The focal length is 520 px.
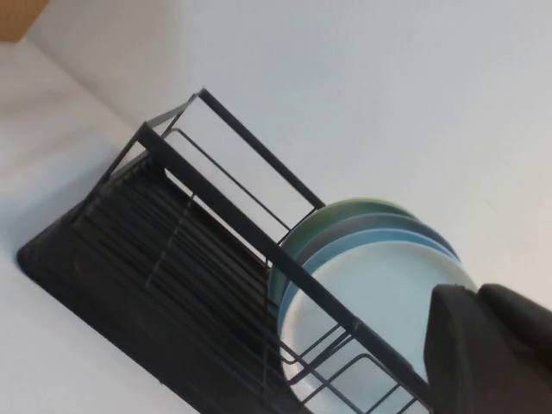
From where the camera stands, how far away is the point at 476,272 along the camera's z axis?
743 millimetres

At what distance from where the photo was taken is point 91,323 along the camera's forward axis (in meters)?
0.371

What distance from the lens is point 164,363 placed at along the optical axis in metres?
0.372

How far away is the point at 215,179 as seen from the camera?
0.726 meters

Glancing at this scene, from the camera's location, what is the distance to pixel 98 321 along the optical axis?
371 millimetres

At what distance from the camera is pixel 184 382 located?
1.217 ft

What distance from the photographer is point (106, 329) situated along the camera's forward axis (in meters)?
0.372
